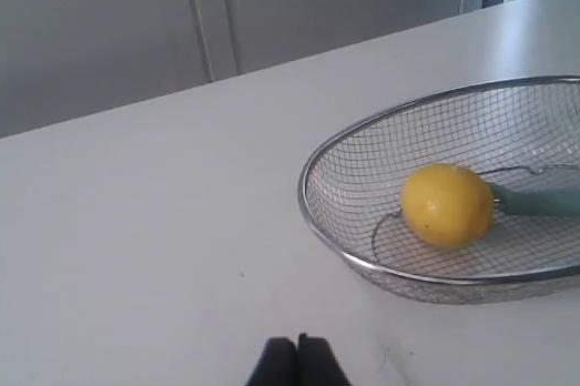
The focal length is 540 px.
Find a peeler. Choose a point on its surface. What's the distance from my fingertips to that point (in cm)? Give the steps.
Where the fingertips would meet: at (296, 376), depth ≈ 12.0 cm
Peeler: at (568, 200), depth ≈ 39.6 cm
Forward = object depth - fingertip depth = 39.6 - 12.0 = 27.6 cm
Right of the fingertips ≈ 19.9 cm
Down from the fingertips ≈ -5.4 cm
Straight-line distance = sqrt(forward^2 + right^2 + down^2) = sqrt(27.6^2 + 19.9^2 + (-5.4)^2) = 34.5 cm
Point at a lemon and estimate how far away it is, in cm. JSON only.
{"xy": [446, 206], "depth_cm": 36.1}
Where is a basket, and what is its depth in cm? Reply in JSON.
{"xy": [318, 168], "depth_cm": 40.5}
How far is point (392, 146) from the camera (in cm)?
45.6
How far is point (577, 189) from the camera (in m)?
0.401
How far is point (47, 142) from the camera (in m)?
0.594
